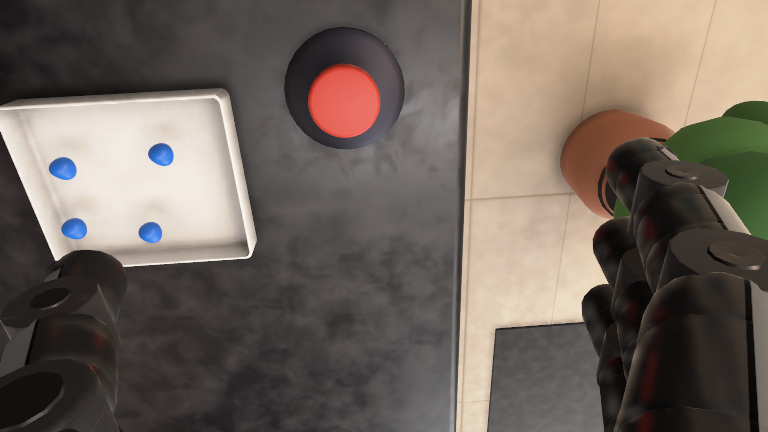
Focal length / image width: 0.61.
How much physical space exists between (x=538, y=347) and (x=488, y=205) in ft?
2.107

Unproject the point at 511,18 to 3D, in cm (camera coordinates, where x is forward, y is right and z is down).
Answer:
(125.8, 33.8, -52.4)

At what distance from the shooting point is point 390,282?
0.590 meters

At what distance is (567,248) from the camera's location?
5.249 ft

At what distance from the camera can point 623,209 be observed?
3.746 ft

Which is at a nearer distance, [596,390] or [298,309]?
[298,309]

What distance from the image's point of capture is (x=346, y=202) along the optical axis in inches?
21.14

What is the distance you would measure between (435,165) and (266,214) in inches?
7.80

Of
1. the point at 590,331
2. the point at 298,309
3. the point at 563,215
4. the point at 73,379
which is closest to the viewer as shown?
the point at 73,379

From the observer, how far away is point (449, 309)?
61.5 cm

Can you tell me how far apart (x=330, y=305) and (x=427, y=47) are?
329 mm

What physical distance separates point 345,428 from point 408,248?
0.320 meters

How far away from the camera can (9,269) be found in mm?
551

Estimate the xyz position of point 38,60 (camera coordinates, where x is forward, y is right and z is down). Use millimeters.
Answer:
(451, -328, -148)

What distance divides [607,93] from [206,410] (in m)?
1.295

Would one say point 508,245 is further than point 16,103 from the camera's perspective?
Yes

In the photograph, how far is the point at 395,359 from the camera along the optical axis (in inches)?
25.54

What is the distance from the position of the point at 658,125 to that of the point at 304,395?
1127mm

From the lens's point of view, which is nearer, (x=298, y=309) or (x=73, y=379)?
(x=73, y=379)

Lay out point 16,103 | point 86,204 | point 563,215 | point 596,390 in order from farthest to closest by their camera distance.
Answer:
1. point 596,390
2. point 563,215
3. point 86,204
4. point 16,103

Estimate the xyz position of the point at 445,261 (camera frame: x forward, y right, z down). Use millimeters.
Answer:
(581, 75, 56)

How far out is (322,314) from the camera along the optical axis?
0.607 metres

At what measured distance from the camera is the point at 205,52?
0.456 meters
